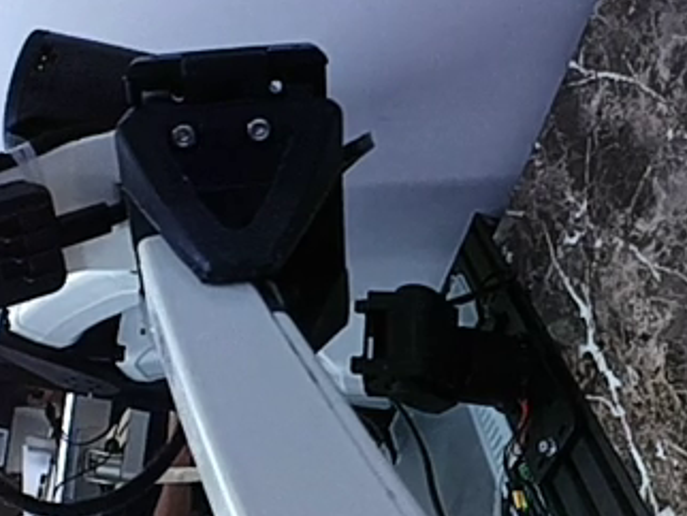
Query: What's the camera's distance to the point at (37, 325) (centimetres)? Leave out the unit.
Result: 49
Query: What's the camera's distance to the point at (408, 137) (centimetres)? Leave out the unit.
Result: 69
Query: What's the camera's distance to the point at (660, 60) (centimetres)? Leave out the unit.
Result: 50
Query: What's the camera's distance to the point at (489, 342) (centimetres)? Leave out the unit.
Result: 57
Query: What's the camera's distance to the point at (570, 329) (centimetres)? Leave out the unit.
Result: 55
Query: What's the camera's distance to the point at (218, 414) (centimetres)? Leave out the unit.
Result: 11
